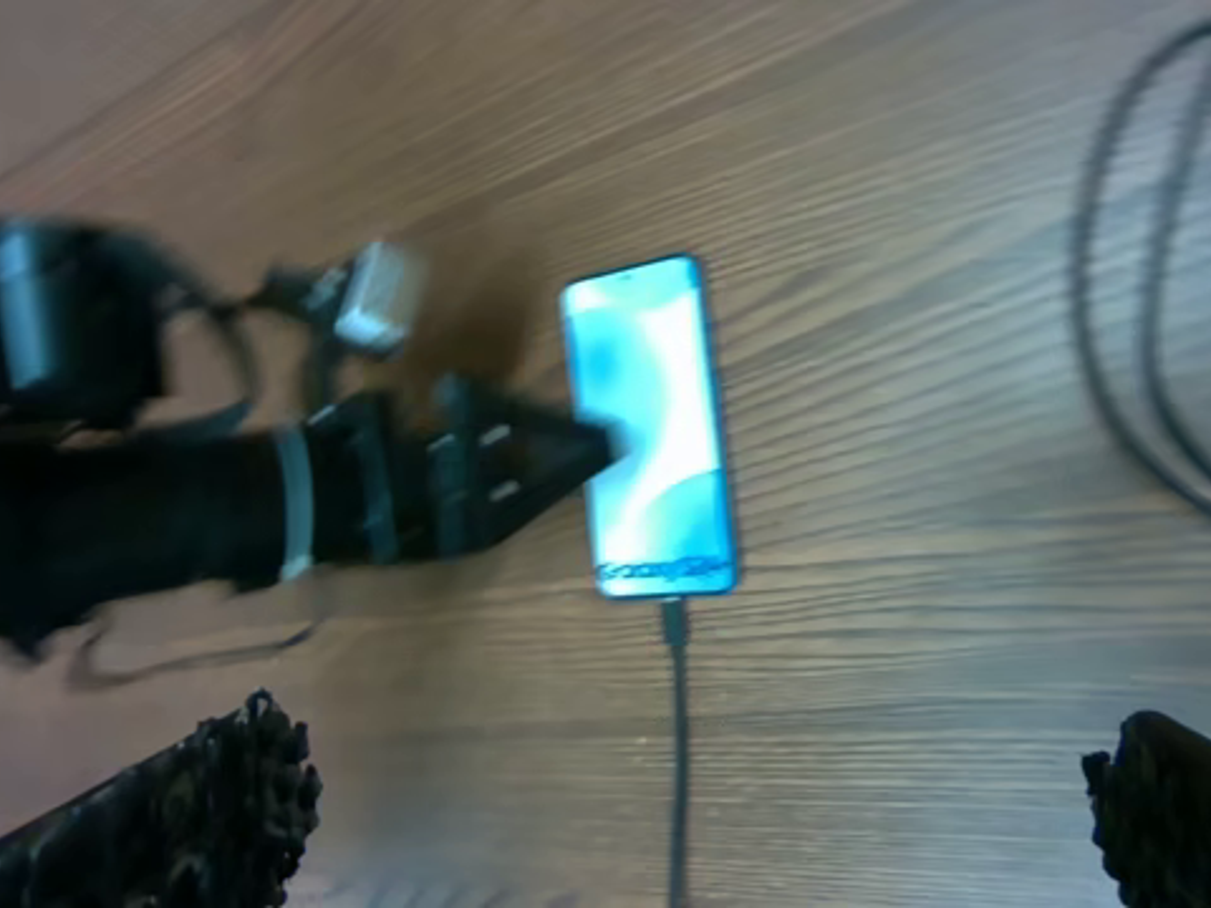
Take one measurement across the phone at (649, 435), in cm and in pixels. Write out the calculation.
Actual size: about 15.6 cm
Opposite edges: (629, 269), (670, 597)
Size in pixels = sqrt((670 - 629)^2 + (597 - 269)^2) = 331 px
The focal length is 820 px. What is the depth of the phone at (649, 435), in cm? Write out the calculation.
Depth = focal length * actual size / size in pixels = 820 * 15.6 / 331 = 38.6 cm
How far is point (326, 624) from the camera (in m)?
0.500
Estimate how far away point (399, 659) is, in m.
0.475
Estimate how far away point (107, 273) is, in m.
0.260
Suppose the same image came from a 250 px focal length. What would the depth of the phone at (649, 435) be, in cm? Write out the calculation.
Depth = focal length * actual size / size in pixels = 250 * 15.6 / 331 = 11.8 cm
